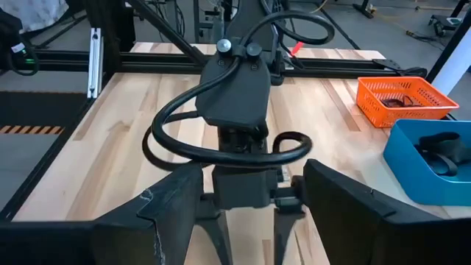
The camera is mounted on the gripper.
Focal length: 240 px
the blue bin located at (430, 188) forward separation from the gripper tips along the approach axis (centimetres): 17.6
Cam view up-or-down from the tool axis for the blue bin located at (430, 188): down
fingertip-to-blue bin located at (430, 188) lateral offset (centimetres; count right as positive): 25.4
